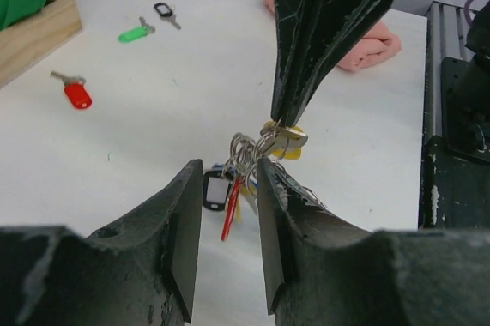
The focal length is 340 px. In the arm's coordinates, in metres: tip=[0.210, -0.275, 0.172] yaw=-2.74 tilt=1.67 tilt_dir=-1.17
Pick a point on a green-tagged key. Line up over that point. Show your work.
Green-tagged key: pixel (134, 33)
Going straight down, the gripper lands at: (227, 292)
Gap right in the image ≈ -0.142 m
Gap up in the image ≈ 0.362 m
Image right, in the arm's axes = (cos(yaw), sin(yaw)) = (cos(-2.74), sin(-2.74)) = (-0.920, -0.391)
Image up, in the arm's axes = (-sin(yaw), cos(yaw)) = (0.391, -0.920)
Move = gap right × image right + gap up × image up = -0.142 × (-0.920, -0.391) + 0.362 × (0.391, -0.920) = (0.272, -0.278) m
Target = tip + move = (0.210, -0.275) + (0.272, -0.278) = (0.482, -0.553) m
Length of the move = √(0.272² + (-0.278)²) = 0.389 m
Lined up before the move (within 0.02 m)? 0.389 ≥ 0.02, so no
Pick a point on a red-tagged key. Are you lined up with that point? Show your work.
Red-tagged key: pixel (77, 94)
Going straight down, the gripper lands at: (227, 292)
Gap right in the image ≈ -0.182 m
Gap up in the image ≈ 0.219 m
Image right, in the arm's axes = (cos(yaw), sin(yaw)) = (cos(-2.74), sin(-2.74)) = (-0.920, -0.391)
Image up, in the arm's axes = (-sin(yaw), cos(yaw)) = (0.391, -0.920)
Move = gap right × image right + gap up × image up = -0.182 × (-0.920, -0.391) + 0.219 × (0.391, -0.920) = (0.253, -0.130) m
Target = tip + move = (0.210, -0.275) + (0.253, -0.130) = (0.463, -0.405) m
Length of the move = √(0.253² + (-0.130)²) = 0.284 m
Lined up (within 0.02 m)? 0.284 ≥ 0.02, so no
